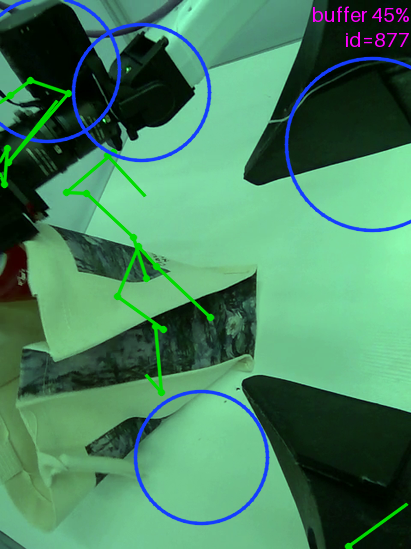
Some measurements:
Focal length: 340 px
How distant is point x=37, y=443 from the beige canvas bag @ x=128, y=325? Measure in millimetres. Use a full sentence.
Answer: The real-world distance between the beige canvas bag @ x=128, y=325 and point x=37, y=443 is approximately 145 mm.
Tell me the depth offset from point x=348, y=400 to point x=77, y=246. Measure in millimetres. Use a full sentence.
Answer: The camera's distance to point x=77, y=246 is greater than its distance to point x=348, y=400 by 241 mm.
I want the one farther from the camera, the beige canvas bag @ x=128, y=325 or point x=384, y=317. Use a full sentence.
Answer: Checking the beige canvas bag @ x=128, y=325 against point x=384, y=317, the farther from the camera turns out to be point x=384, y=317.
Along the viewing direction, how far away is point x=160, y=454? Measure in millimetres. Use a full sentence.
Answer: Point x=160, y=454 lies at roughly 474 mm from the camera.
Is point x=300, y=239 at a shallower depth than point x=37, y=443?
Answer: No.
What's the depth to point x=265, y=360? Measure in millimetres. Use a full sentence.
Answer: Point x=265, y=360 appears at a camera distance of 472 mm.
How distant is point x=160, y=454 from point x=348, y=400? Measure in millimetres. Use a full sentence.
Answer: Point x=348, y=400 and point x=160, y=454 sit about 430 mm from each other.
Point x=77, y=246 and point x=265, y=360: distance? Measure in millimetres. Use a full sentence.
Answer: Between point x=77, y=246 and point x=265, y=360, the distance is 292 mm.
